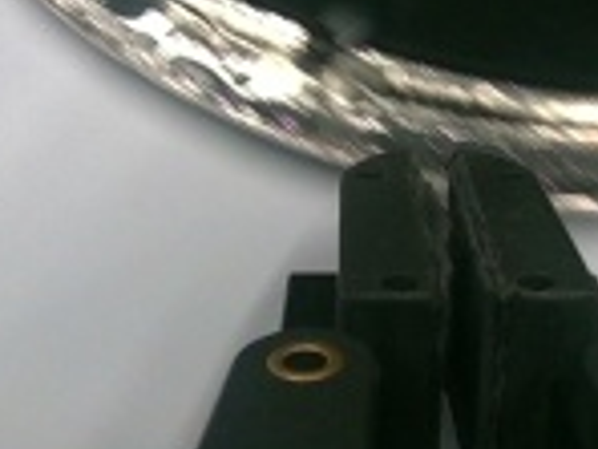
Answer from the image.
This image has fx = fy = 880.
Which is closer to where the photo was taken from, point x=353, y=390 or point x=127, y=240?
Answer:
Point x=353, y=390 is closest.
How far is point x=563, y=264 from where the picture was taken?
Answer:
Its depth is about 0.074 m.
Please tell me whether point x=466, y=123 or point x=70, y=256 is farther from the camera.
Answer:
Point x=70, y=256 sits farther back.
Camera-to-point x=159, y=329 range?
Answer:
Roughly 0.126 m from the viewpoint.
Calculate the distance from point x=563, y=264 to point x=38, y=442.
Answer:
Around 0.077 m.
